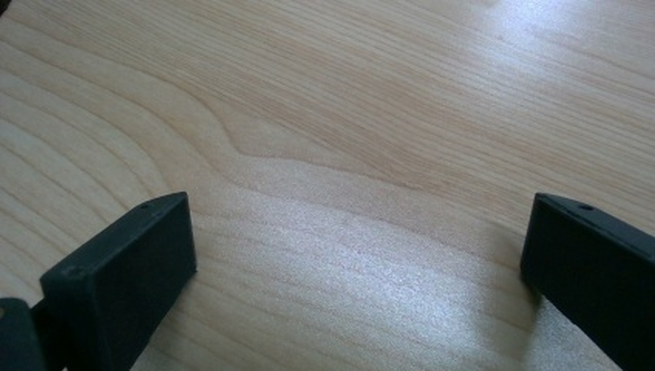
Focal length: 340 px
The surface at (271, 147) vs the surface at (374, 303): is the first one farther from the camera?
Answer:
yes
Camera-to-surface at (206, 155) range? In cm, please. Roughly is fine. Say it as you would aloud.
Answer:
twelve centimetres
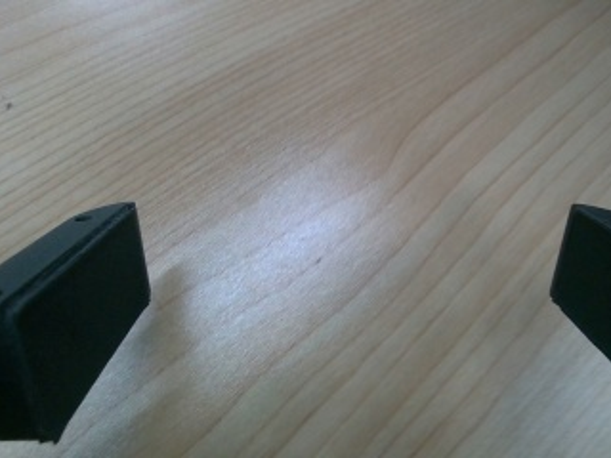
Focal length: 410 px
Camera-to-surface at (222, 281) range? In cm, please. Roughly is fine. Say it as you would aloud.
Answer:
eleven centimetres
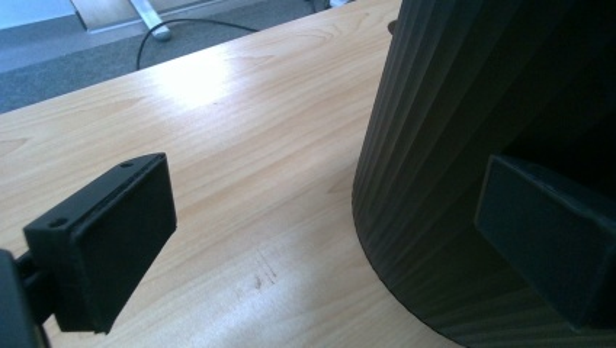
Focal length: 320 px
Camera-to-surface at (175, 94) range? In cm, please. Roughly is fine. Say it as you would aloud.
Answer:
twenty-nine centimetres
